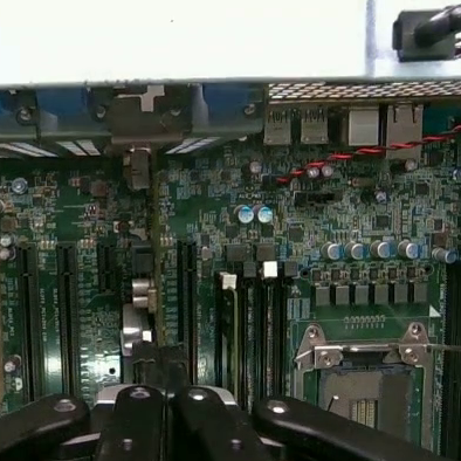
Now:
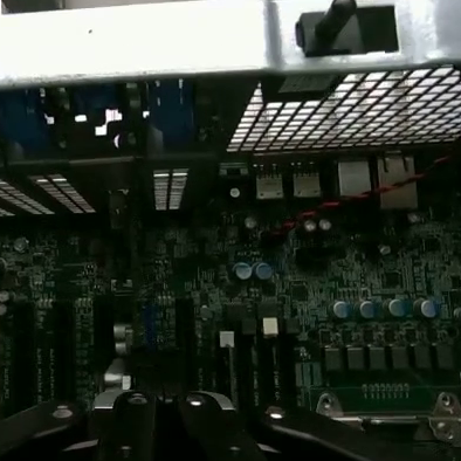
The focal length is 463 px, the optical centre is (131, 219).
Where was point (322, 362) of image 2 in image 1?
[311, 298]
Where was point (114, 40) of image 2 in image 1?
[198, 33]
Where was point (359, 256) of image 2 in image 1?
[354, 200]
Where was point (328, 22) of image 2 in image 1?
[434, 30]
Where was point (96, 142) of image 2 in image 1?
[140, 117]
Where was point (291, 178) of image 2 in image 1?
[300, 124]
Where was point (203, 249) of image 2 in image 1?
[205, 191]
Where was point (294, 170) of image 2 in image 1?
[303, 115]
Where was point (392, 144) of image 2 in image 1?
[406, 96]
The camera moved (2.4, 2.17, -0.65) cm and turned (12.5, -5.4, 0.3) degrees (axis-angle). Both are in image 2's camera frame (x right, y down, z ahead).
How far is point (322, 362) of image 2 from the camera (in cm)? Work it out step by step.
Same point in image 1: (311, 298)
Lens distortion: small
Corrected for the turn = (311, 298) rotated by (-12.5, 5.4, -0.3) degrees = (378, 413)
Disparity in x = 378 - 322 = 56 px
Pixels from centre = 378 - 131 = 247 px
Depth = (focal length * move right - pixels from centre * move ahead) / disparity = (463 * 2.4 - 247 * (-0.65)) / 56 = (1111.2 - (-160.55)) / 56 = 1271.75 / 56 = 22.7 cm
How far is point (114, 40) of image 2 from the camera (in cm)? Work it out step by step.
Same point in image 1: (198, 33)
Lens distortion: small
Corrected for the turn = (198, 33) rotated by (-12.5, 5.4, -0.3) degrees = (237, 140)
Disparity in x = 237 - 114 = 123 px
Pixels from centre = 237 - 131 = 106 px
Depth = (focal length * move right - pixels from centre * move ahead) / disparity = (463 * 2.4 - 106 * (-0.65)) / 123 = (1111.2 - (-68.9)) / 123 = 1180.1 / 123 = 9.6 cm
